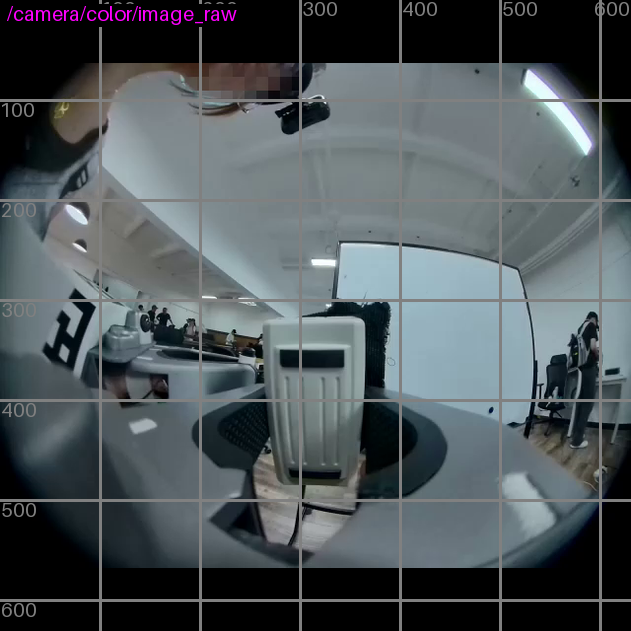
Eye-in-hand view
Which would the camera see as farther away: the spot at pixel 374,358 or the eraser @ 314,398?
The spot at pixel 374,358 is more distant.
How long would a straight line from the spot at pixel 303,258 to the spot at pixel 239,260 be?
About 163.9 cm apart.
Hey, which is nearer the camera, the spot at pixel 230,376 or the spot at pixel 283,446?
The spot at pixel 283,446 is nearer the lens.
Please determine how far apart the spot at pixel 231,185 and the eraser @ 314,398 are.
roughly 298.2 cm
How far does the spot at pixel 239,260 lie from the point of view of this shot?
286.7 cm from the camera.
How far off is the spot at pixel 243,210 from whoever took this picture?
About 225.0 cm.
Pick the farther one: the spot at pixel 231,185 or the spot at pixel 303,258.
The spot at pixel 303,258 is the farther one.
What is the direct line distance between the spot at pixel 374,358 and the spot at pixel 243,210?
roughly 320.4 cm
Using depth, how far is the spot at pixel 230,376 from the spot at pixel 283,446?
My estimate is 7.8 cm.
